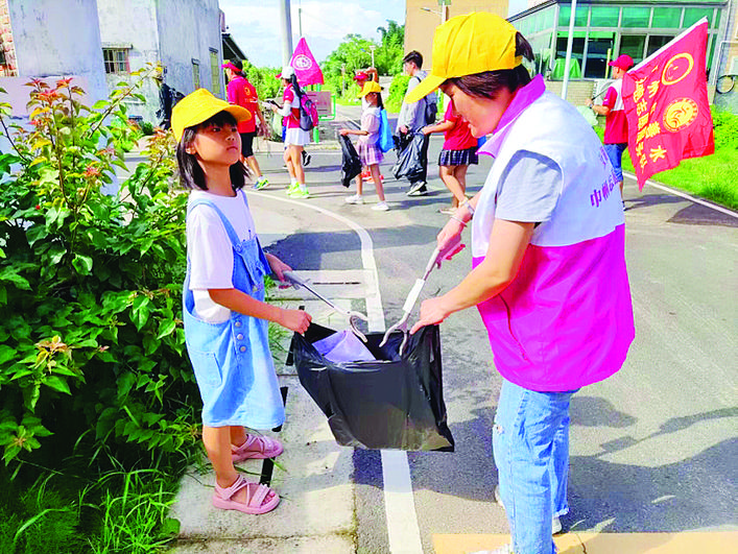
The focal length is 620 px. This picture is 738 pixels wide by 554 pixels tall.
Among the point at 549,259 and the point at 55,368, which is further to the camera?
the point at 55,368

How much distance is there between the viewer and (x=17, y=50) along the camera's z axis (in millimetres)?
4633

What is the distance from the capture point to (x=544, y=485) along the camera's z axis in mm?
2035

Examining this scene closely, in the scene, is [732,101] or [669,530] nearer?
[669,530]

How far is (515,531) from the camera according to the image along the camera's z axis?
2127mm

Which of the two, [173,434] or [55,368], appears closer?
[55,368]

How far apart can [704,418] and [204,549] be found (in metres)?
2.68

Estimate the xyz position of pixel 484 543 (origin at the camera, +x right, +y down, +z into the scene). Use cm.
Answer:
(46, 106, 247)

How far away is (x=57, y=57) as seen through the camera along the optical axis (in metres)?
4.91

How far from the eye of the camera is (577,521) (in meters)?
2.62

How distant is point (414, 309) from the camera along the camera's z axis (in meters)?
4.73

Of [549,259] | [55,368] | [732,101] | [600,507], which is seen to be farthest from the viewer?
[732,101]

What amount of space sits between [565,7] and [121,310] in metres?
28.3

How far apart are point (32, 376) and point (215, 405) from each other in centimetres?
67

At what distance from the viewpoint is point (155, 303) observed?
283 cm

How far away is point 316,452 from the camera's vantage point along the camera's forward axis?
3.03m

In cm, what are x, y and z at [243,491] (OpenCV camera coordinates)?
(-53, 91, 260)

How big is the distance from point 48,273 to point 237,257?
0.94 meters

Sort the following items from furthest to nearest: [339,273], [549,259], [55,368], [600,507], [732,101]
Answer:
[732,101] > [339,273] > [600,507] > [55,368] > [549,259]

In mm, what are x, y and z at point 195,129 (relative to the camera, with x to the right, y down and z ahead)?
(-615, -523, 2191)

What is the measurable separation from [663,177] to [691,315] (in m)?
7.02

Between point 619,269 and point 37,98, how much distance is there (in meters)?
2.35

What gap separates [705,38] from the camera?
21.4 feet
